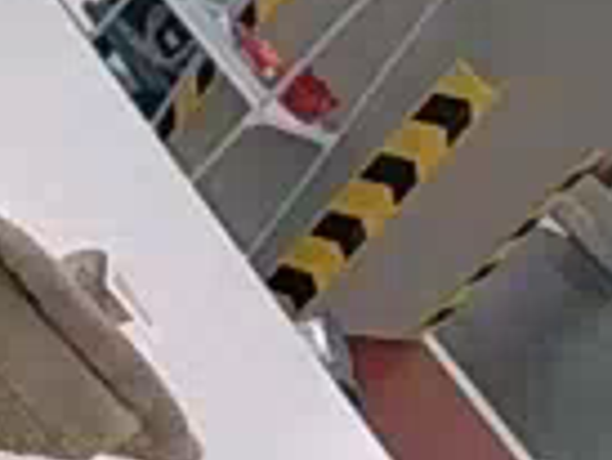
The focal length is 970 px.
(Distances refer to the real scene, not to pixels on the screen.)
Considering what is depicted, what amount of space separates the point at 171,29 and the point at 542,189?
1158 millimetres

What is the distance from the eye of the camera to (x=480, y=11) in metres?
2.21

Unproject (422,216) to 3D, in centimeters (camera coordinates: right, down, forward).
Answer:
(28.9, -3.7, 249.4)

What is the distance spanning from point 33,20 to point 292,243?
180.9 cm

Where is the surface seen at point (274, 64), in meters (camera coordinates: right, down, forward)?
(-0.077, -0.392, 2.278)

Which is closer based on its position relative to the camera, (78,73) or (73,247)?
(73,247)

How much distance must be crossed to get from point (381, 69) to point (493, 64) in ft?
0.82

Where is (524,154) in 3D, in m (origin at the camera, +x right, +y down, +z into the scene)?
(0.563, -0.200, 2.558)

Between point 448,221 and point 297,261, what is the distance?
454 millimetres

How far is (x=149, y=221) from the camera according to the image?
0.51m

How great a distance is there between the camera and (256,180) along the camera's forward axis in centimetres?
247.4

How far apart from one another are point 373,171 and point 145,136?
68.91 inches

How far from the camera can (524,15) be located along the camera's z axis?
84.73 inches

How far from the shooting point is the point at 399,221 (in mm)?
2451

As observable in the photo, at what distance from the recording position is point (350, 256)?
2.40 metres

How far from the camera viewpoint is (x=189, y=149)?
8.776ft

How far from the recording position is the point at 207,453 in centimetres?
38.2

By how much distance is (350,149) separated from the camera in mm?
2340

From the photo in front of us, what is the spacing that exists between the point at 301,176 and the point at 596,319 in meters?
3.24
